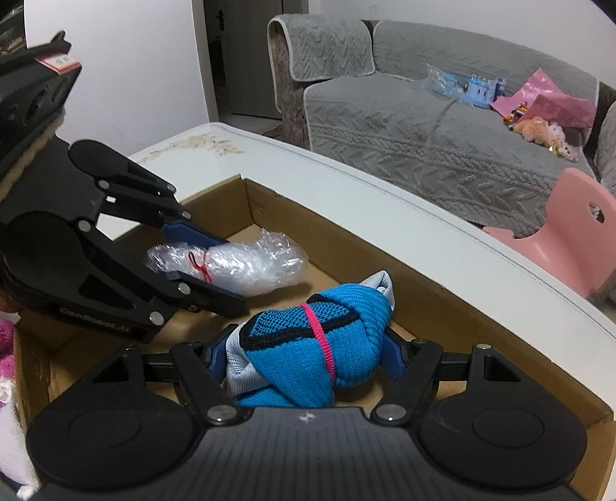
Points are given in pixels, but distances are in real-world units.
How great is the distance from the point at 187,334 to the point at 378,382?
0.13m

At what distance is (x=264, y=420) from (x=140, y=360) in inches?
1.81

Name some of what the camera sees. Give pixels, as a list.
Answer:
- pink band [321,340]

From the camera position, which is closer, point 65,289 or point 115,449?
point 115,449

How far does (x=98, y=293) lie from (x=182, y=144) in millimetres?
433

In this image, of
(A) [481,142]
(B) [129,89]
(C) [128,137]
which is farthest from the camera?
(C) [128,137]

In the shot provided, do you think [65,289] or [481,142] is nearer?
[65,289]

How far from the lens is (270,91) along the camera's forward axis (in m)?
1.86

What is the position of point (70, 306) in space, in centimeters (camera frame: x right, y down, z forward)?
(-9.5, 1.7, 8.5)

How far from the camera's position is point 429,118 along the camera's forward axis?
0.79 metres

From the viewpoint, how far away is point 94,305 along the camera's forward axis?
0.09 m

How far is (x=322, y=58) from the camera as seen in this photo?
3.358 ft

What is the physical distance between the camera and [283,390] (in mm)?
103

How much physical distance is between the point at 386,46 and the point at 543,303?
150.7 cm

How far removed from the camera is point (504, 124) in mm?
722

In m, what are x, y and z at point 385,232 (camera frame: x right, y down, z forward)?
(0.071, -0.027, 0.249)

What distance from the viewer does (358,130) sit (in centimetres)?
95.5

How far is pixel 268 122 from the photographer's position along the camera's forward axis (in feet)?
6.55
